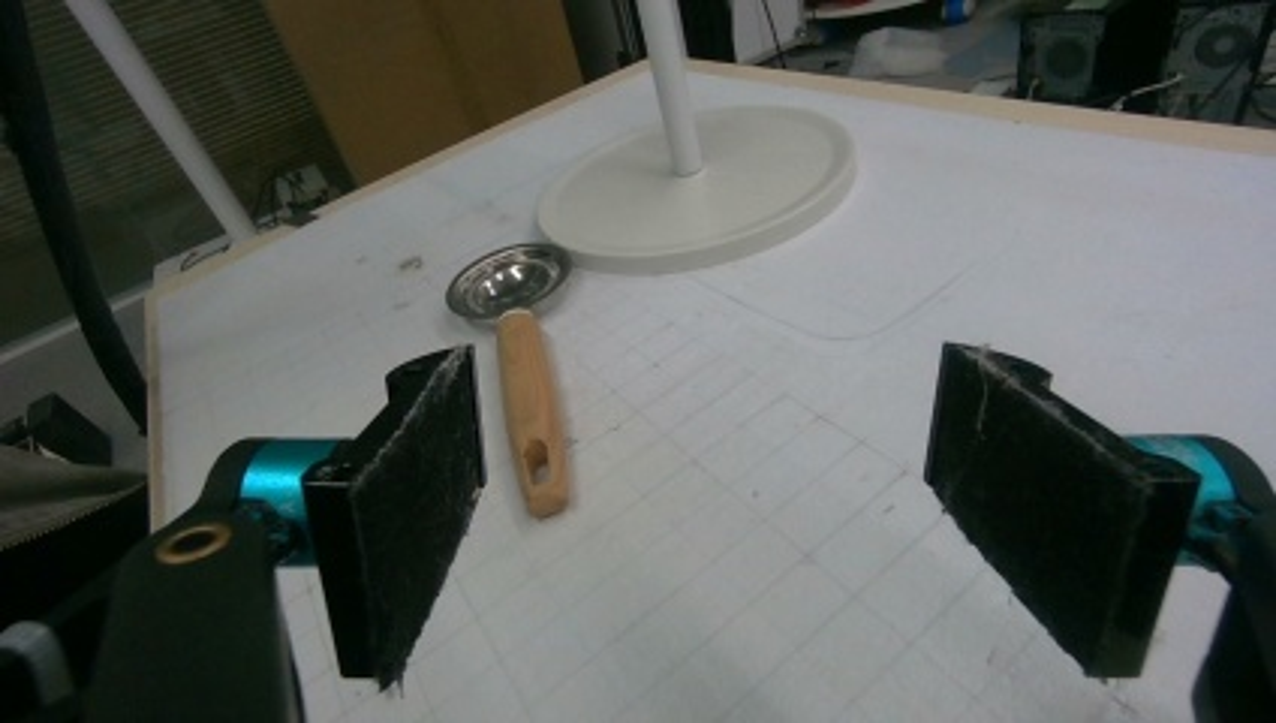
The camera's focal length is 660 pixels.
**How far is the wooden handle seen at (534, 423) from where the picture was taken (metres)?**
0.263 metres

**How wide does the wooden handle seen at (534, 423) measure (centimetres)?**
2.1 centimetres

